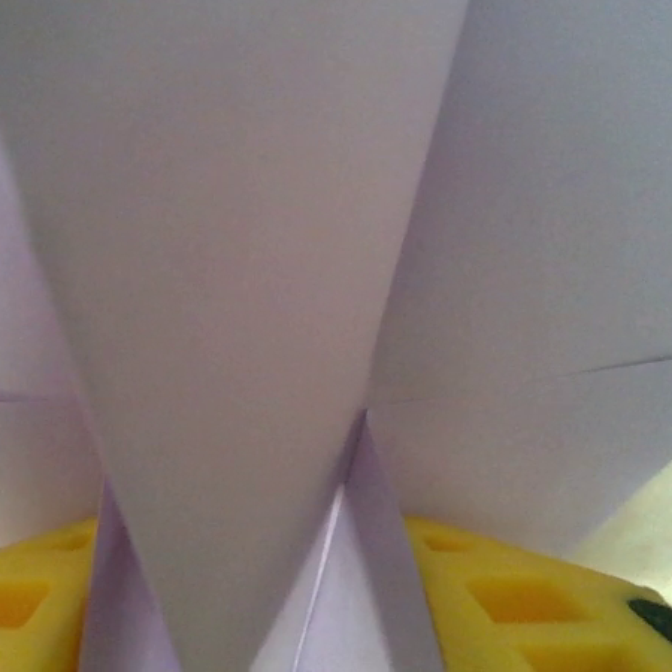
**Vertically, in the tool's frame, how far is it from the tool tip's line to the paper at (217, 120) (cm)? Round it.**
up 6

